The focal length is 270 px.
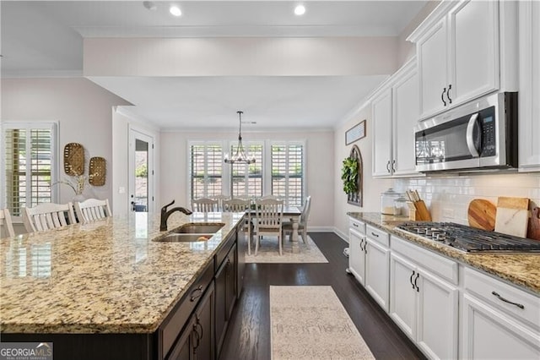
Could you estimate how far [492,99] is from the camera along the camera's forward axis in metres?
1.60

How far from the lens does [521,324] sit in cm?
115

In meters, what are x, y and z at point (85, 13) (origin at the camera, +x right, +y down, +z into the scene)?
(-2.11, -1.91, 3.04)

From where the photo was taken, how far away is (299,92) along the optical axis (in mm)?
4086

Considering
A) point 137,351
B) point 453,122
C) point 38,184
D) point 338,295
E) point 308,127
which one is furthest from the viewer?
point 308,127

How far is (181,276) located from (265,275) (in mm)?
2839

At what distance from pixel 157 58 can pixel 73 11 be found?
0.95 meters

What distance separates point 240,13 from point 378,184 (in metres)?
3.05

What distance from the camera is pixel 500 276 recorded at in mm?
1228

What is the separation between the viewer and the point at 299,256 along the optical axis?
4.65m

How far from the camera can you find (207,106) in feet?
15.9

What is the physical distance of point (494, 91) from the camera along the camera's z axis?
1608 mm

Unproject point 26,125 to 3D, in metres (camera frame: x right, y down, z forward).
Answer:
(-4.35, -0.97, 4.74)

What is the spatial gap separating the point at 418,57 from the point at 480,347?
2237mm

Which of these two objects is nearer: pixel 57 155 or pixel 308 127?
pixel 57 155

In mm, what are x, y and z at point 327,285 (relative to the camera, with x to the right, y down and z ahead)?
(741, 1347, 3400)

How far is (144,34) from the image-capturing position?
3379 millimetres

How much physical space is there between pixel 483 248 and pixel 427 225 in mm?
869

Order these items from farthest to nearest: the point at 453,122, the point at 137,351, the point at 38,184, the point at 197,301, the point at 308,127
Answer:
1. the point at 308,127
2. the point at 38,184
3. the point at 453,122
4. the point at 197,301
5. the point at 137,351

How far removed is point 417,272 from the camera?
194cm

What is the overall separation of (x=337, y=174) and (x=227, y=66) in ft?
13.6

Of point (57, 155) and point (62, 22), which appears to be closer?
point (62, 22)

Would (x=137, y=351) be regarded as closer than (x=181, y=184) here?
Yes
